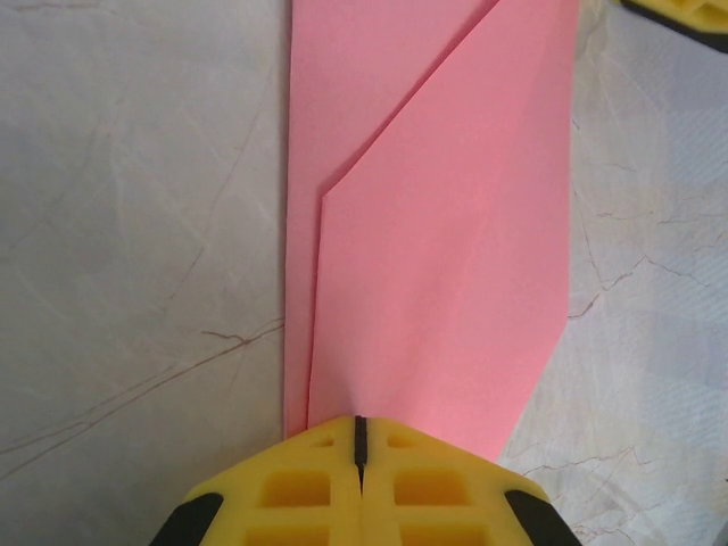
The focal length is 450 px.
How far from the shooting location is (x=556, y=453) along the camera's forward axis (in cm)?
15.4

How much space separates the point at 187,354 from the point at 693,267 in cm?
24.0

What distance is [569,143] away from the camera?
0.13 metres

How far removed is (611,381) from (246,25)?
0.578 feet

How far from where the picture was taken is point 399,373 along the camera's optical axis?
0.10 m

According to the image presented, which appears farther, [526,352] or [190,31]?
[526,352]

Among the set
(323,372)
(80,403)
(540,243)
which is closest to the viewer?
(80,403)

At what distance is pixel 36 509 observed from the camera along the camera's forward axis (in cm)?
6.2

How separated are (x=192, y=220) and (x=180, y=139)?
1.2 centimetres

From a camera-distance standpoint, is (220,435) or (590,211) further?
(590,211)

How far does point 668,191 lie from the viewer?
0.18 meters

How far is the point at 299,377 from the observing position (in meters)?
0.09

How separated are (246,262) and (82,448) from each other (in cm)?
3.6

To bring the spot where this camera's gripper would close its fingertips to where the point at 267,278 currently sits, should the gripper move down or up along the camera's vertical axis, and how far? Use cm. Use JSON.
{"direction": "up", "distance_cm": 3.5}

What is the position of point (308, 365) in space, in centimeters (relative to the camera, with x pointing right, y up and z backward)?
(-0.9, -1.8, -8.6)

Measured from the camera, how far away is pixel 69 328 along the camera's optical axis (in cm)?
6.1

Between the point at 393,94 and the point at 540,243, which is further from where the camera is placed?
the point at 540,243

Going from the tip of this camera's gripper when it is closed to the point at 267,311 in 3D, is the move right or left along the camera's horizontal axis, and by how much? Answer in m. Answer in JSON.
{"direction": "left", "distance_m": 0.017}

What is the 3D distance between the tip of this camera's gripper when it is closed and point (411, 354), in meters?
0.02

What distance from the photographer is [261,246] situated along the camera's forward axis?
0.08m

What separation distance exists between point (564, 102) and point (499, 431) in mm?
97

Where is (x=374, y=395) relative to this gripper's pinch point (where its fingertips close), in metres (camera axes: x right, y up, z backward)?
(0.003, 0.009, -0.004)

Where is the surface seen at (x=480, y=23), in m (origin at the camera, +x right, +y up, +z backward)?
(0.028, 0.057, -0.101)

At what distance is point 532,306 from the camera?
132 millimetres

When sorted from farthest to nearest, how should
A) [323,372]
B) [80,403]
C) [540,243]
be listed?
1. [540,243]
2. [323,372]
3. [80,403]

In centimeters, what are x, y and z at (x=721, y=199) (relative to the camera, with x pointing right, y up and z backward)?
(18.9, 3.9, -22.9)

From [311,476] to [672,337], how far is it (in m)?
0.21
